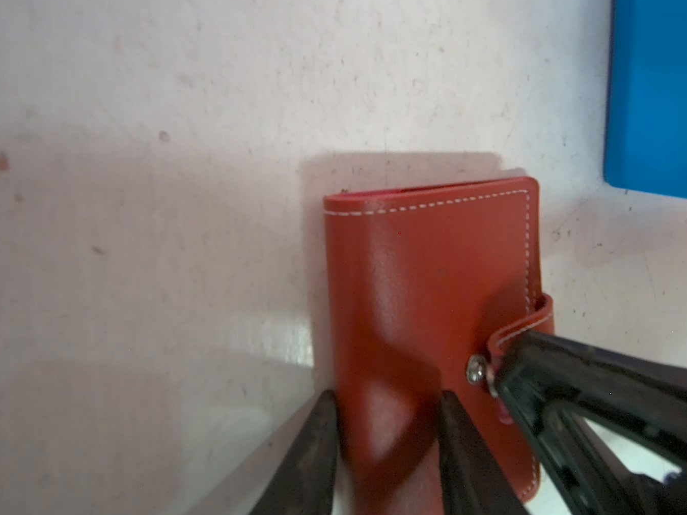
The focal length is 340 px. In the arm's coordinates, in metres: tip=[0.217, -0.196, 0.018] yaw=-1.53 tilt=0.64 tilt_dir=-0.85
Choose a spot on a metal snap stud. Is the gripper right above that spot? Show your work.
Metal snap stud: at (475, 371)
Spot straight below the gripper: (385, 417)
Offset right in the picture ≈ 0.025 m
Offset up in the picture ≈ 0.009 m
Picture right, in the arm's axes = (cos(yaw), sin(yaw)) = (cos(-1.53), sin(-1.53)) = (0.041, -0.999)
Picture up, in the arm's axes = (-sin(yaw), cos(yaw)) = (0.999, 0.041)
Move = offset right × picture right + offset up × picture up = 0.025 × (0.041, -0.999) + 0.009 × (0.999, 0.041) = (0.010, -0.025) m
Goal = tip + move = (0.217, -0.196) + (0.010, -0.025) = (0.227, -0.221) m
Length of the move = √(0.010² + (-0.025)²) = 0.027 m
Lined up (within 0.02 m)? 0.027 ≥ 0.02, so no
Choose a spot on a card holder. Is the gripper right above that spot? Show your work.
Card holder: at (424, 278)
Spot straight below the gripper: (385, 417)
Offset right in the picture ≈ 0.007 m
Offset up in the picture ≈ 0.037 m
Picture right, in the arm's axes = (cos(yaw), sin(yaw)) = (cos(-1.53), sin(-1.53)) = (0.041, -0.999)
Picture up, in the arm's axes = (-sin(yaw), cos(yaw)) = (0.999, 0.041)
Move = offset right × picture right + offset up × picture up = 0.007 × (0.041, -0.999) + 0.037 × (0.999, 0.041) = (0.037, -0.005) m
Goal = tip + move = (0.217, -0.196) + (0.037, -0.005) = (0.254, -0.201) m
Length of the move = √(0.037² + (-0.005)²) = 0.037 m
Lined up (within 0.02 m)? 0.037 ≥ 0.02, so no
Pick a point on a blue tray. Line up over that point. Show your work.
Blue tray: at (662, 52)
Spot straight below the gripper: (385, 417)
Offset right in the picture ≈ 0.110 m
Offset up in the picture ≈ 0.106 m
Picture right, in the arm's axes = (cos(yaw), sin(yaw)) = (cos(-1.53), sin(-1.53)) = (0.041, -0.999)
Picture up, in the arm's axes = (-sin(yaw), cos(yaw)) = (0.999, 0.041)
Move = offset right × picture right + offset up × picture up = 0.110 × (0.041, -0.999) + 0.106 × (0.999, 0.041) = (0.110, -0.106) m
Goal = tip + move = (0.217, -0.196) + (0.110, -0.106) = (0.327, -0.302) m
Length of the move = √(0.110² + (-0.106)²) = 0.153 m
Lined up to begin with (within 0.02 m)? 0.153 ≥ 0.02, so no
